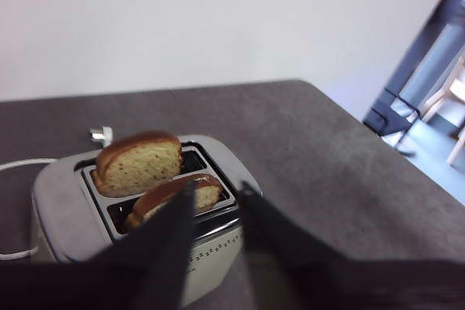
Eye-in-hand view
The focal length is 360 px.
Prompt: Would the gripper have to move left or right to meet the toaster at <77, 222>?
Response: Left

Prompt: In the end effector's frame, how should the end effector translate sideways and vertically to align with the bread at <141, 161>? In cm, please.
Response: Left 8.7 cm / down 11.4 cm

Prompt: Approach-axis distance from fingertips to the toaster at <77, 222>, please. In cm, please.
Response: 17.7 cm

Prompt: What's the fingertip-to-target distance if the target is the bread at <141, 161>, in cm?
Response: 28.8 cm

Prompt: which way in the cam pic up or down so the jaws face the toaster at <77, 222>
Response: Down

